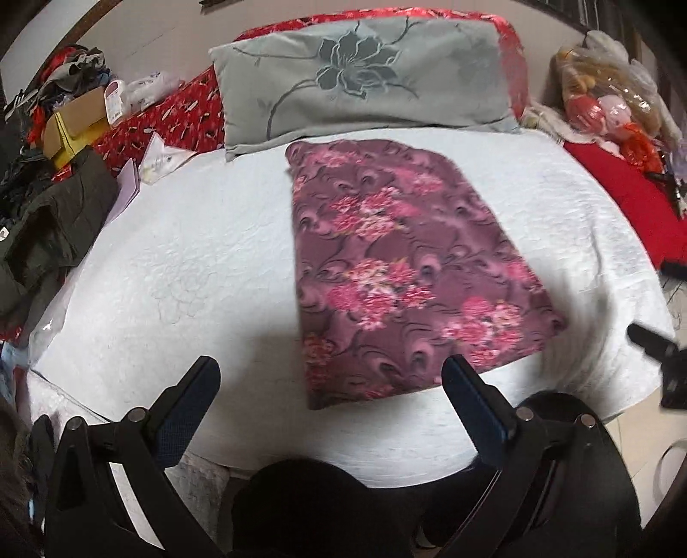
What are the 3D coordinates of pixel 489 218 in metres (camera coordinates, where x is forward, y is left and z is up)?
(0.230, -0.158, 0.063)

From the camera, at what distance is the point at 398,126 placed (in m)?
0.442

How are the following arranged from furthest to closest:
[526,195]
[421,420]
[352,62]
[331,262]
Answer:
[352,62]
[526,195]
[331,262]
[421,420]

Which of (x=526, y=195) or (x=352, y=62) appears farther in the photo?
(x=352, y=62)

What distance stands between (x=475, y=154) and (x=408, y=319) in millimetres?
345

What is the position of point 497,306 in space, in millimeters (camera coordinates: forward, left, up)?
(185, -133, -21)

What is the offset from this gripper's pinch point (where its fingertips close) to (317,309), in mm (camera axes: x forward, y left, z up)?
(75, 12, 12)

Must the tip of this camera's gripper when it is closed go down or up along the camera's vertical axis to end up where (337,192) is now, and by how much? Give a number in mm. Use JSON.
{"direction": "up", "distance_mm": 120}

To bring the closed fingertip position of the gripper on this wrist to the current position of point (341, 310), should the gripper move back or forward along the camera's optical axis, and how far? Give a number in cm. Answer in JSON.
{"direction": "forward", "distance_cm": 7.0}

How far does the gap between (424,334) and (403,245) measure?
0.075 meters

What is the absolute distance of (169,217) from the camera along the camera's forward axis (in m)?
0.373

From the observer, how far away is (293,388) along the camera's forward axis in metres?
0.195

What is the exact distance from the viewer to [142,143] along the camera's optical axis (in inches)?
21.45

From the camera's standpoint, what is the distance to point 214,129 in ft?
1.811

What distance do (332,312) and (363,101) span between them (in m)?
0.412

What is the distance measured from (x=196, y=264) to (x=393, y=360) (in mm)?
246

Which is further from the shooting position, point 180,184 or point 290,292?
point 180,184

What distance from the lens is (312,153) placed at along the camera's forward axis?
0.972ft

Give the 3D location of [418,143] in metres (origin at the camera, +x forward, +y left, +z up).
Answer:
(0.401, -0.149, 0.238)

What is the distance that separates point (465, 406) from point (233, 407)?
0.184 meters

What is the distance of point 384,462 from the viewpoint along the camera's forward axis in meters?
0.160

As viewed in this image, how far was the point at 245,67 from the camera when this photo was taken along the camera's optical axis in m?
0.366

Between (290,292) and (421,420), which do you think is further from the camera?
(290,292)

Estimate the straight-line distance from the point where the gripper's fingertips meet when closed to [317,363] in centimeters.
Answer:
6.4

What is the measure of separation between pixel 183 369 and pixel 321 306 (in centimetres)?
15.0

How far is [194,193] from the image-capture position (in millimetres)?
409

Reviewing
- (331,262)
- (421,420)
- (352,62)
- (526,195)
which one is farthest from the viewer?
(352,62)
